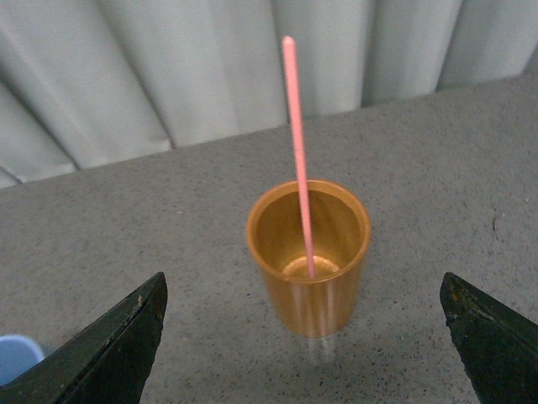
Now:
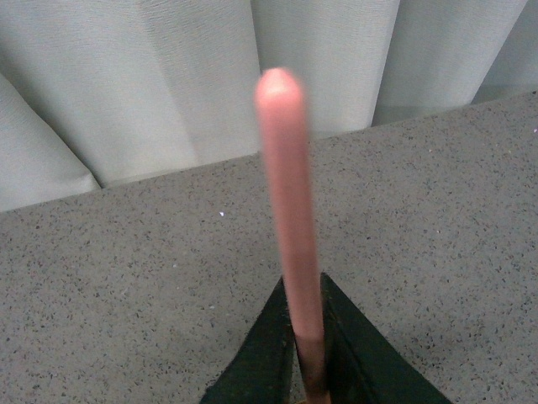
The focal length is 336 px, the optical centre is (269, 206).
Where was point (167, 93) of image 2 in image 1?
[223, 80]
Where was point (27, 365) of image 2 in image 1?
[135, 242]
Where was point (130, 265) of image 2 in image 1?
[195, 190]
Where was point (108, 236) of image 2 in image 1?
[180, 175]
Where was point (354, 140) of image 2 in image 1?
[346, 116]
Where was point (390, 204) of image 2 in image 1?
[367, 154]
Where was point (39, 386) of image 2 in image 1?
[142, 252]
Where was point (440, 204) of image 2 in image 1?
[401, 154]
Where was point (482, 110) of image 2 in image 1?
[439, 96]
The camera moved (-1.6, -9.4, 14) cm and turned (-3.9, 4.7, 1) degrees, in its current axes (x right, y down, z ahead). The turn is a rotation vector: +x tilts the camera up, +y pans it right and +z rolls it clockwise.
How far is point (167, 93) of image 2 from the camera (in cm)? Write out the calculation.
In image 1: (223, 80)
Lens distortion: small
Corrected for the turn = (223, 80) rotated by (3.9, -4.7, -1) degrees = (190, 52)
Shift in y = 52 − 93 = -41 px
Pixels from centre = 52 − 206 = -154 px
Depth = (focal length × move down − pixels from centre × move ahead) ÷ shift = (336 × (-9.4) − (-154) × 14) ÷ (-41) = (-3158.4 − (-2156)) ÷ (-41) = -1002.4 ÷ (-41) = 24.4 cm
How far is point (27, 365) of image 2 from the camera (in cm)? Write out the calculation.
In image 1: (135, 242)
Lens distortion: small
Corrected for the turn = (135, 242) rotated by (3.9, -4.7, -1) degrees = (103, 223)
Shift in y = 223 − 365 = -142 px
Pixels from centre = 223 − 206 = 17 px
Depth = (focal length × move down − pixels from centre × move ahead) ÷ shift = (336 × (-9.4) − 17 × 14) ÷ (-142) = (-3158.4 − 238) ÷ (-142) = -3396.4 ÷ (-142) = 23.9 cm
